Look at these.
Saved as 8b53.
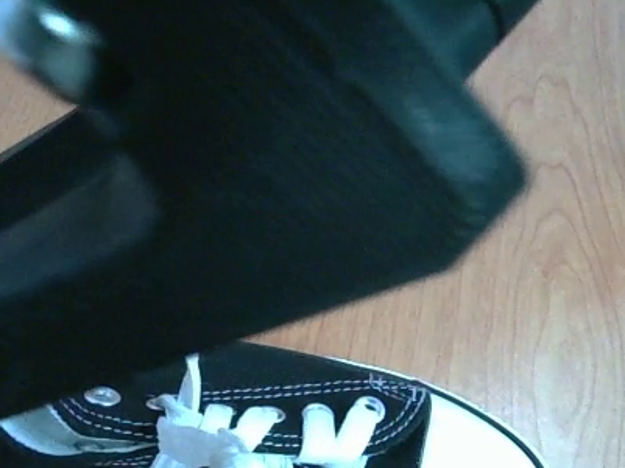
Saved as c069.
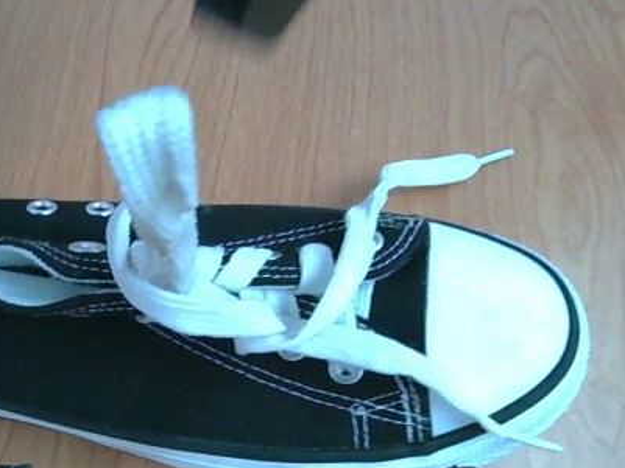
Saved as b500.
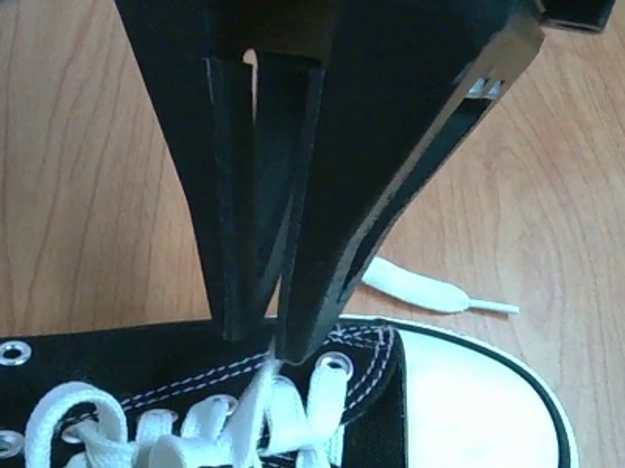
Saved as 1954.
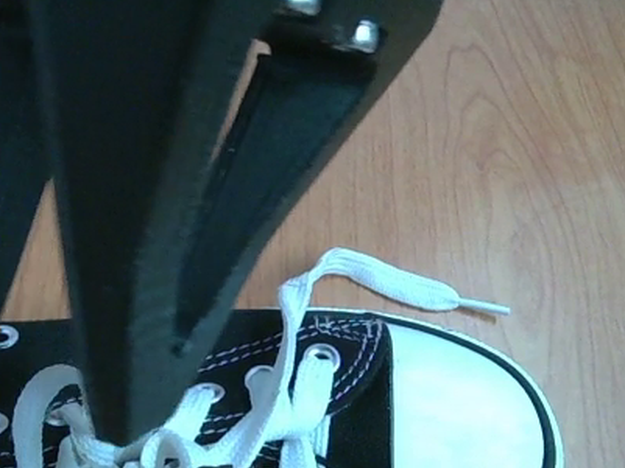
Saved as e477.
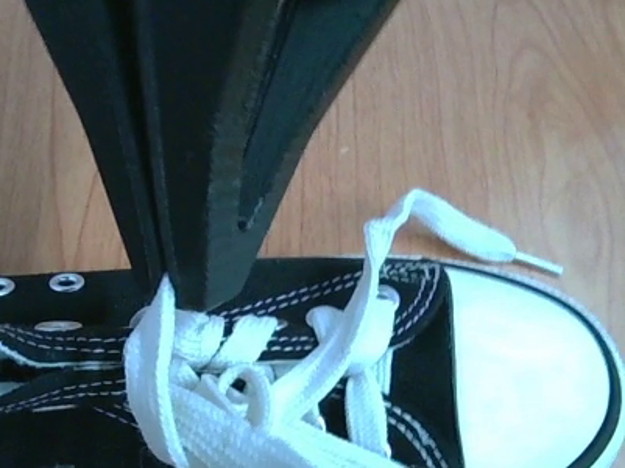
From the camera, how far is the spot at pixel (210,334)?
About 13.3 centimeters
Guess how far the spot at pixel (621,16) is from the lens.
About 30.1 centimeters
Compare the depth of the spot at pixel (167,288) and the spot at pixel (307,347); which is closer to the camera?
The spot at pixel (167,288)
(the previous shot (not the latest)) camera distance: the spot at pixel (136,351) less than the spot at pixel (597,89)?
Yes
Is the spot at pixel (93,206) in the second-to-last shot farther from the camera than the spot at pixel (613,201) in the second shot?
No
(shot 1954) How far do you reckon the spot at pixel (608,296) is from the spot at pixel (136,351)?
About 22.1 centimeters
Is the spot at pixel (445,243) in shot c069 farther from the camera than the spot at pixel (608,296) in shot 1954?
No
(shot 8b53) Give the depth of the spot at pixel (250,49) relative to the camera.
About 3.0 centimeters
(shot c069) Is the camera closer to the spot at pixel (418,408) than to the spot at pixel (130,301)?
No
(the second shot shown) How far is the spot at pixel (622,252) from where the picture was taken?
About 25.5 centimeters
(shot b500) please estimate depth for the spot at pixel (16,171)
About 20.4 centimeters
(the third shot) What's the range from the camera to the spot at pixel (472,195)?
About 25.2 centimeters
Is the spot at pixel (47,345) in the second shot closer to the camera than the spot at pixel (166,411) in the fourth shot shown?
No
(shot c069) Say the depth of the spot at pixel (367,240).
About 17.7 centimeters
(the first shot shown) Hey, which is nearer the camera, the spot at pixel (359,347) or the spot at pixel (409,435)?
The spot at pixel (409,435)
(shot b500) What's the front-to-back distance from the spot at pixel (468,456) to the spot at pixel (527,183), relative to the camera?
About 10.4 centimeters
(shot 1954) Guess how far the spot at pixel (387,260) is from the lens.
About 22.7 centimeters
